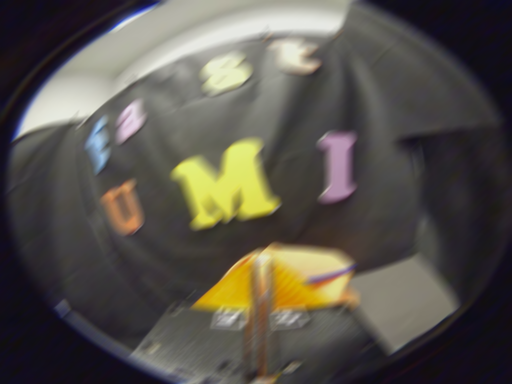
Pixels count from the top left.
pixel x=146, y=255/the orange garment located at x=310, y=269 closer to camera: the orange garment located at x=310, y=269
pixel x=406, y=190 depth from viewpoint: 0.486 m
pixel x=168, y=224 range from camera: 0.709 m
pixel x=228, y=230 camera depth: 0.679 m
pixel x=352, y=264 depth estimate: 0.646 m
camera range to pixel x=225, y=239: 0.690 m
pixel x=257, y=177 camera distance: 0.618 m
